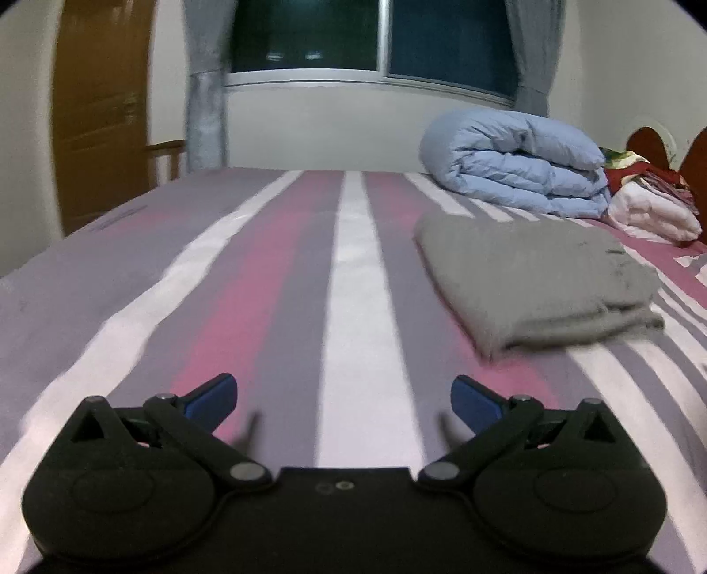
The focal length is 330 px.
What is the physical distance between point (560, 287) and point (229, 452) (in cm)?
28.0

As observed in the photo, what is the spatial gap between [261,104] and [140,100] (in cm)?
67.7

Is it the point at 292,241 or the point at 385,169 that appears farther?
the point at 385,169

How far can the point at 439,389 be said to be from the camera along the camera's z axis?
0.20 metres

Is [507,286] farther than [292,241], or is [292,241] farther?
[292,241]

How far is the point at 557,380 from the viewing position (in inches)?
7.79

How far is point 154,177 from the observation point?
4.768 ft

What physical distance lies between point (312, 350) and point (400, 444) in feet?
0.32

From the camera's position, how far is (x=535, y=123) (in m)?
0.66

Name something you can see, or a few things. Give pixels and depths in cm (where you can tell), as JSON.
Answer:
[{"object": "window", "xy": [371, 35]}, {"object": "grey pants", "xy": [534, 277], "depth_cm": 26.2}, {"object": "striped bed cover", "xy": [273, 273], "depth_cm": 34.3}, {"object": "folded light blue duvet", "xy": [518, 163], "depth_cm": 72.0}]

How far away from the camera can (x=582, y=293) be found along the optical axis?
0.756 feet

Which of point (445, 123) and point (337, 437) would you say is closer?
point (337, 437)

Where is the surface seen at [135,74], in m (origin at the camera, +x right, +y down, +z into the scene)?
(-1.114, -1.191, 1.157)

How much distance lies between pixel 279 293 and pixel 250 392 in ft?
0.42

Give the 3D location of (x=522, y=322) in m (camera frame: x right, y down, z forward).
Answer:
(0.128, 0.016, 0.216)

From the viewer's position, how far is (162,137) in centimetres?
137.2

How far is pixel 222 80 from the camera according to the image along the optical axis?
49.06 inches

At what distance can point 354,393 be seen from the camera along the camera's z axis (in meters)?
0.20
